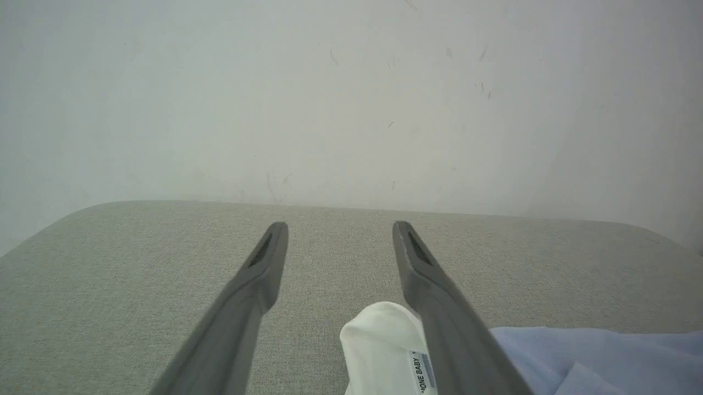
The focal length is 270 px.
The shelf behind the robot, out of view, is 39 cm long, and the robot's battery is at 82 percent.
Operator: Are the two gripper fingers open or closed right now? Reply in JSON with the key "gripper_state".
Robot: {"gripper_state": "open"}
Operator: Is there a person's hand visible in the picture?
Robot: No, there is no person's hand in view.
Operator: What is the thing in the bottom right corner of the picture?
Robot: It is a piece of light blue fabric.
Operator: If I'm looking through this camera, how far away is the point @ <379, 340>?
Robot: 7.9 in.
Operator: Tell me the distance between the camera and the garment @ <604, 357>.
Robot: 8.2 in.
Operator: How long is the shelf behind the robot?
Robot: The shelf behind the robot is 39 cm long.
